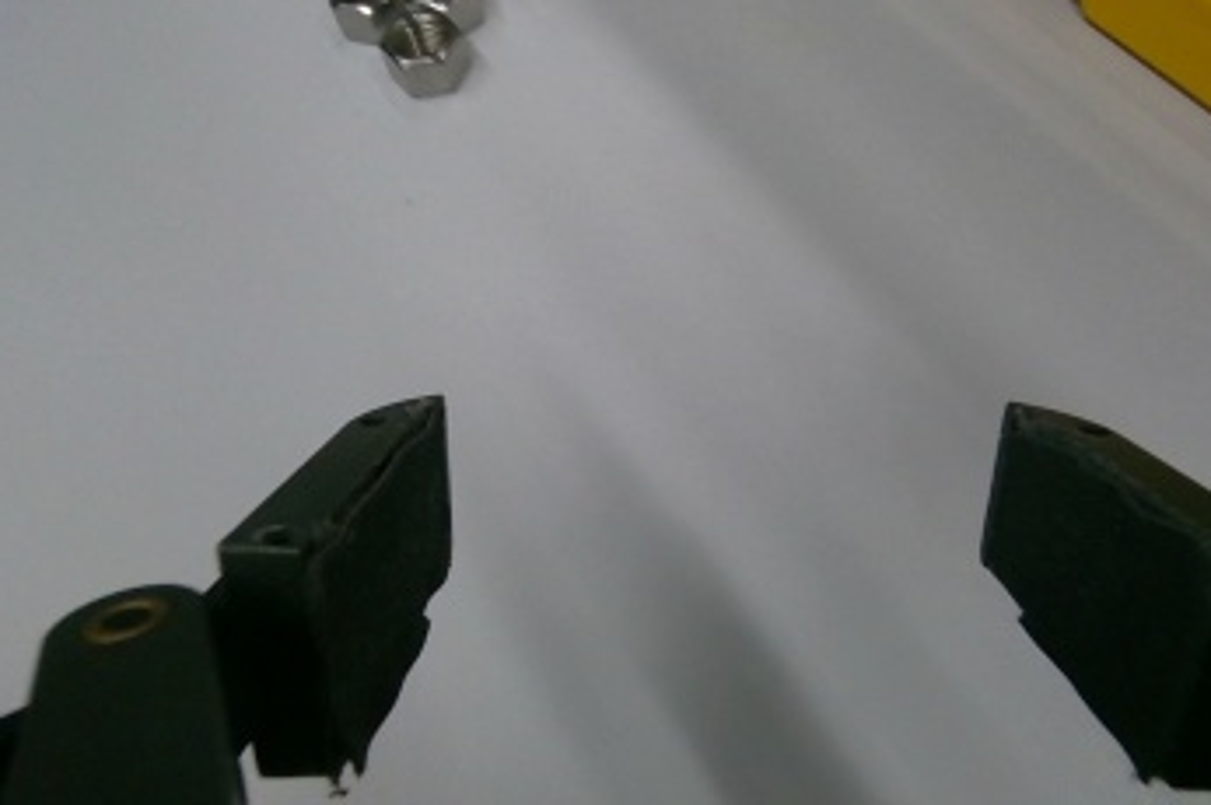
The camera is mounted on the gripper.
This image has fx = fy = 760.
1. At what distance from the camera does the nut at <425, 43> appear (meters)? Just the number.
0.213
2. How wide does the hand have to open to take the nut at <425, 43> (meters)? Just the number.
0.024
